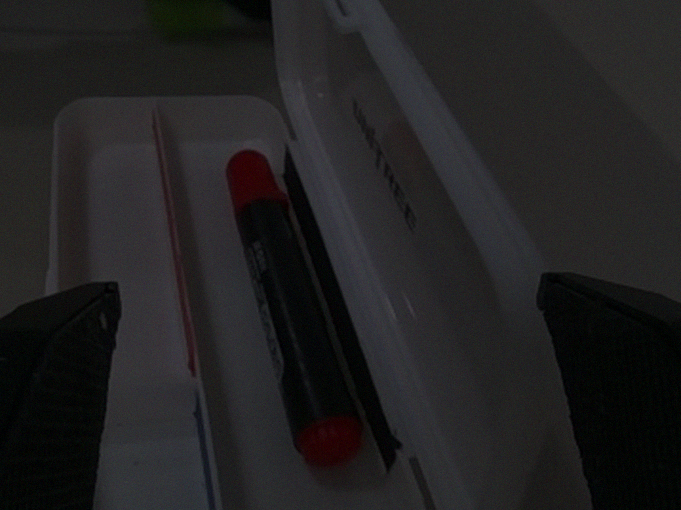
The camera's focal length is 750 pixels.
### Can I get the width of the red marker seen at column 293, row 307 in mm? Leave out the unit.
19

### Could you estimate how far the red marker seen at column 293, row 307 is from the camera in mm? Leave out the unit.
220

